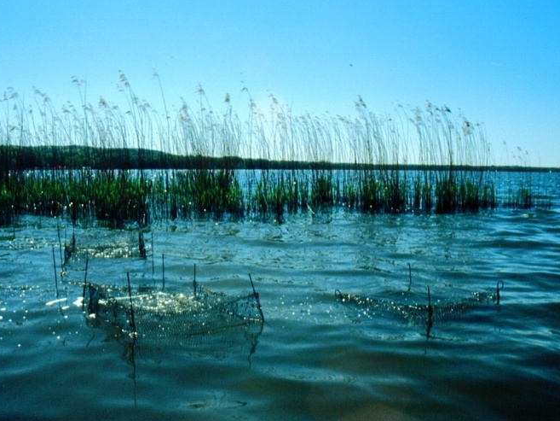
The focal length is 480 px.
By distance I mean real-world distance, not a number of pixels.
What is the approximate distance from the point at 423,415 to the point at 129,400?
4.84 ft

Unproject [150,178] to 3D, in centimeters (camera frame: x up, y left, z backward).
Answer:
(67, 276, -1047)

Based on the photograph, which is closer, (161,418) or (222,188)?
(161,418)

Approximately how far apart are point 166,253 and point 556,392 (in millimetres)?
4759

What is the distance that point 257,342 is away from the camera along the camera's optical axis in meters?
3.23

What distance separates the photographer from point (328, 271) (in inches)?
210

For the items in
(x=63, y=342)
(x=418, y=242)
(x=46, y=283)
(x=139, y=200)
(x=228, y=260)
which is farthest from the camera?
(x=139, y=200)

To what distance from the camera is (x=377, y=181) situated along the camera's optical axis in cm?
1080

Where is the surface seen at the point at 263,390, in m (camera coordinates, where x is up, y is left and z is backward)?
(-0.96, 0.09, -2.61)

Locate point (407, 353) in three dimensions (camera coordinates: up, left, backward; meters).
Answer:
(-0.91, -0.81, -3.05)

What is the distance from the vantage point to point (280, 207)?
10314 millimetres

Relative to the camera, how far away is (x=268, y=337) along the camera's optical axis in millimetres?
3307

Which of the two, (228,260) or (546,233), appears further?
(546,233)

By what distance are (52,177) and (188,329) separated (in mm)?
8709

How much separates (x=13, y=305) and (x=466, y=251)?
17.8 ft

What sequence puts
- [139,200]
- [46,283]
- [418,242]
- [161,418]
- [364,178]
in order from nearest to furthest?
[161,418]
[46,283]
[418,242]
[139,200]
[364,178]

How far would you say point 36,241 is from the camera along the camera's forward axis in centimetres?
681

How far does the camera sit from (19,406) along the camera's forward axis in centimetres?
245

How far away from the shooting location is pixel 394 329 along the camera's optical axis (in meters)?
3.47

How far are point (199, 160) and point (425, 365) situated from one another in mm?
8107

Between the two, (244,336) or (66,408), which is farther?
(244,336)

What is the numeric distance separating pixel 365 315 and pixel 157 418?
191 centimetres

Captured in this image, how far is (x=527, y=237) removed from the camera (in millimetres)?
7796
